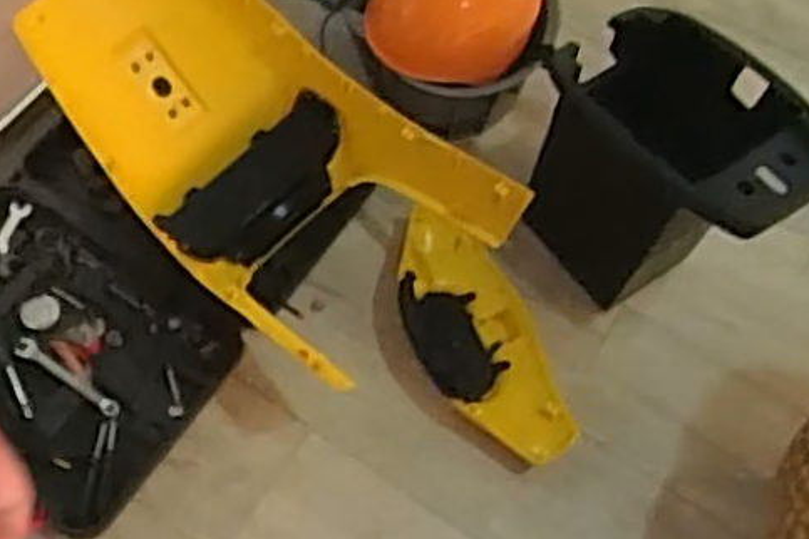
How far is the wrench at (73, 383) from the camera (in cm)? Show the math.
Opposite edges: (17, 343), (119, 412)
Actual size parallel to the image plane ≈ 15.9 cm
Apparent size = √((119 - 17)² + (412 - 343)²) = 123 px
Focal length ≈ 1070 px
Distance = focal length · actual size / apparent size = 1070 · 15.9 / 123 = 138.3 cm
